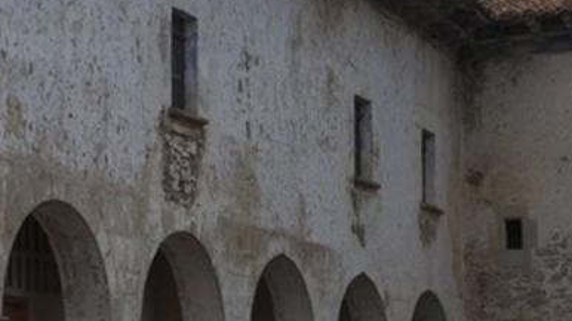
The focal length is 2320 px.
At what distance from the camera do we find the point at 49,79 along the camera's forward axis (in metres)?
21.0

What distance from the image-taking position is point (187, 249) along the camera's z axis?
24.2 m

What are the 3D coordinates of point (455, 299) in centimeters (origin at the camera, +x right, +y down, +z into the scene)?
(232, 191, 3174)

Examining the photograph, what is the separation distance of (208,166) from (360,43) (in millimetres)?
5155

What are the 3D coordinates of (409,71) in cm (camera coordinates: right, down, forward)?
(162, -117, 3045)

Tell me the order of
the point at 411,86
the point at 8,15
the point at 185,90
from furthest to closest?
1. the point at 411,86
2. the point at 185,90
3. the point at 8,15

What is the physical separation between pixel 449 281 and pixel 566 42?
12.0ft

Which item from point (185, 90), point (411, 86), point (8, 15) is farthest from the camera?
point (411, 86)

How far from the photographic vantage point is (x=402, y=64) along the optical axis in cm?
3019

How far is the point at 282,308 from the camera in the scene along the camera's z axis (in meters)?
26.8

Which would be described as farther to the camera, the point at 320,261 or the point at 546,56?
the point at 546,56

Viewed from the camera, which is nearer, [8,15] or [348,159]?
[8,15]

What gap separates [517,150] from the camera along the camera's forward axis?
3204cm

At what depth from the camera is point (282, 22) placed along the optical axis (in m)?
26.4

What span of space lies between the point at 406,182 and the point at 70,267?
888cm

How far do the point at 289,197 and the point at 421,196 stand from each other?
15.5ft

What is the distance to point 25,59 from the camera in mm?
20546

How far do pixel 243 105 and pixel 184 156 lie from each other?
1660mm

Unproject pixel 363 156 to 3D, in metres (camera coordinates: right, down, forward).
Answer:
(0.96, -0.05, 28.75)

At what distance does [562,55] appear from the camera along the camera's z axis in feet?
104

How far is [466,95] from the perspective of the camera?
32.6m

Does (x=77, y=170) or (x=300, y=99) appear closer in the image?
(x=77, y=170)

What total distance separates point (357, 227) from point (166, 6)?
18.7 ft
